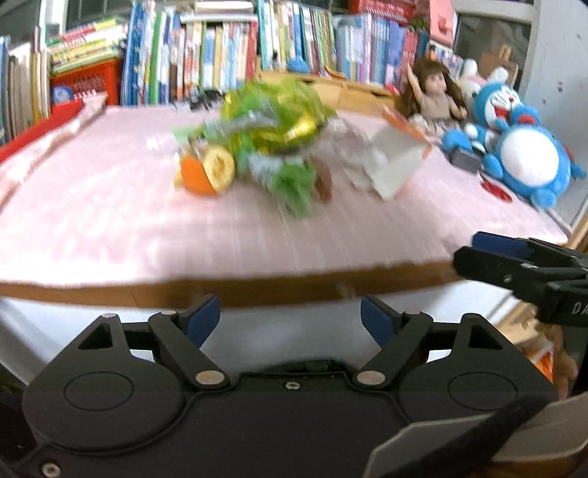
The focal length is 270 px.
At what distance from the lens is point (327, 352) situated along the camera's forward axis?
16.09 inches

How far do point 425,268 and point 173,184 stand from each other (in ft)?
0.92

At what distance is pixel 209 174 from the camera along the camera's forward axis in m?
0.26

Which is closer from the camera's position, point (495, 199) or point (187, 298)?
point (187, 298)

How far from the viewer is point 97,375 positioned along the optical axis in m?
0.05

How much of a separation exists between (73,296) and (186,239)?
116 mm

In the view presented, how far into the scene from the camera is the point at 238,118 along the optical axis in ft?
0.95

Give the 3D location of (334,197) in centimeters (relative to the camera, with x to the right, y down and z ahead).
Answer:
(4.7, -3.9, 30.5)

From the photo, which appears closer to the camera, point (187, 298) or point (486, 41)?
point (187, 298)

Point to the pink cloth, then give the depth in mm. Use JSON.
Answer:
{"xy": [110, 228], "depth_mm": 212}

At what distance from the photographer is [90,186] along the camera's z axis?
0.26 metres

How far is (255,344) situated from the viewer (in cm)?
35.0

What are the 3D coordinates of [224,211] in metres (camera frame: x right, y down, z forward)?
(-0.065, -0.020, 0.257)

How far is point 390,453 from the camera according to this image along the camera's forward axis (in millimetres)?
35

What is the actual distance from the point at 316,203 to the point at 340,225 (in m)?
0.04

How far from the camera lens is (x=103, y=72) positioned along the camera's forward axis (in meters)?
0.49

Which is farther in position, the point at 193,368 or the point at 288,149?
the point at 288,149

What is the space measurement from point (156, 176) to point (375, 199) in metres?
0.26
